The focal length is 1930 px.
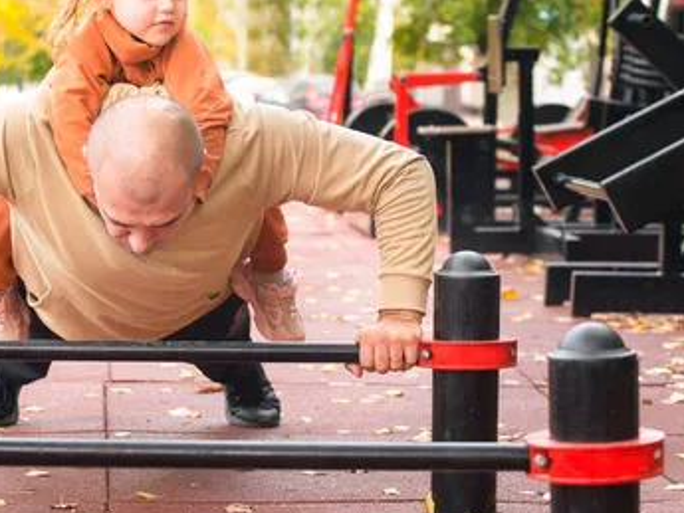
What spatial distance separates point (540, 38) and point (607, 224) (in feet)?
34.5

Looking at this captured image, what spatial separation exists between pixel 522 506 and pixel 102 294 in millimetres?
1192

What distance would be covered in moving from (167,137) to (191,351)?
0.45 meters

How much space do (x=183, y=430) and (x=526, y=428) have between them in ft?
3.52

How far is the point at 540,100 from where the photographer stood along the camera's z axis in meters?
33.0

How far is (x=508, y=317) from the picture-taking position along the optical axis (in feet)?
29.6

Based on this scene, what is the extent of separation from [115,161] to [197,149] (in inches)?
6.9

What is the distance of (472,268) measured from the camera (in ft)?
14.2

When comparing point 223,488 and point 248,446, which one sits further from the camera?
point 223,488

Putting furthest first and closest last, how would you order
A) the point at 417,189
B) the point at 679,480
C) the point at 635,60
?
the point at 635,60, the point at 679,480, the point at 417,189

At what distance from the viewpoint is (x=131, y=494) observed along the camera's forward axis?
495cm

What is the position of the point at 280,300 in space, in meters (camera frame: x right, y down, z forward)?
(-0.16, 0.12, 5.13)

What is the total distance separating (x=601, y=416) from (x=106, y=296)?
1922 millimetres

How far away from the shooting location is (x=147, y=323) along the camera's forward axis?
4.78 m

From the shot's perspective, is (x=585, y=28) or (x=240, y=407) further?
(x=585, y=28)

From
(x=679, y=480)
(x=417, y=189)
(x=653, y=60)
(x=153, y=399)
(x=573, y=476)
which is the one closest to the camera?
(x=573, y=476)

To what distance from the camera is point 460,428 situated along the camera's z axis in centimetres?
446

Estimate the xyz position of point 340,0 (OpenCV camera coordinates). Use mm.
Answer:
(-27, -3463, 26000)

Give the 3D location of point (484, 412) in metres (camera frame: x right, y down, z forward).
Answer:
(0.33, 0.36, 4.45)

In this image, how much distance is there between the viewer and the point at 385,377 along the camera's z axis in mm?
7184

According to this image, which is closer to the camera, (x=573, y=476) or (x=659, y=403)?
(x=573, y=476)

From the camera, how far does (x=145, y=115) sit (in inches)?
157

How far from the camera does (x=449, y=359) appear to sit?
4314 millimetres
